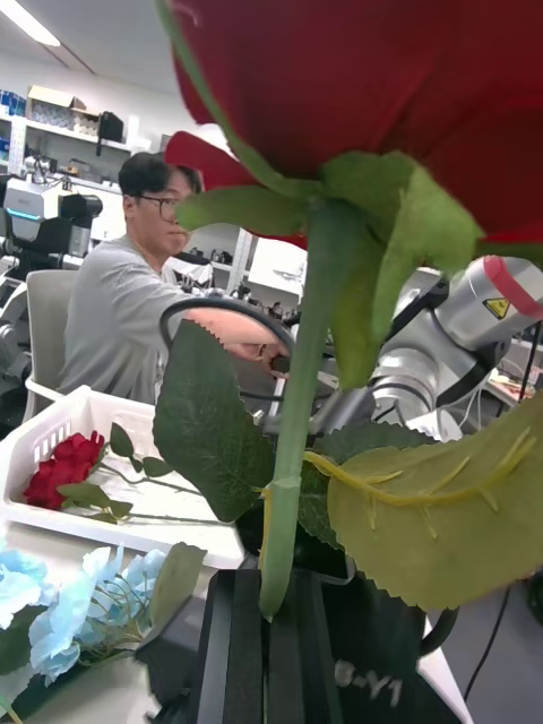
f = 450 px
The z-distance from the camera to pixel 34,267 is 2.1 m.
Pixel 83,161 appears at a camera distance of 4.8 m.
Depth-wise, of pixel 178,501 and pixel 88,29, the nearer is pixel 178,501.
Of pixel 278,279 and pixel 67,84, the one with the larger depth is pixel 67,84.
